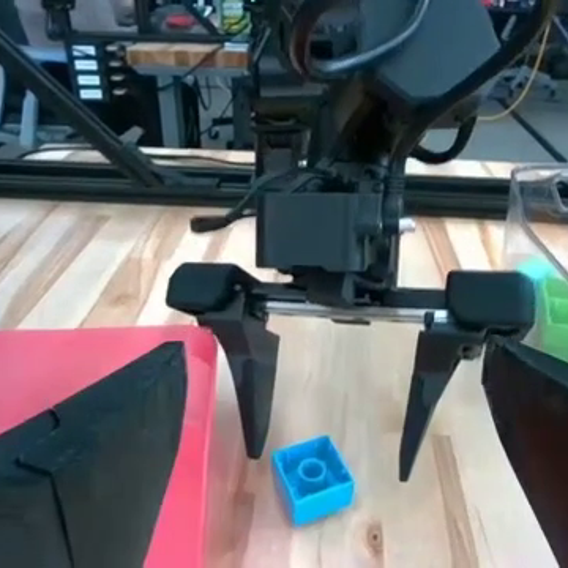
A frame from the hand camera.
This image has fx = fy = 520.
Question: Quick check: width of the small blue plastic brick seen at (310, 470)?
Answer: 3.6 centimetres

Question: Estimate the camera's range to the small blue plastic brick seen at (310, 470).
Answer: 26.5 centimetres from the camera.

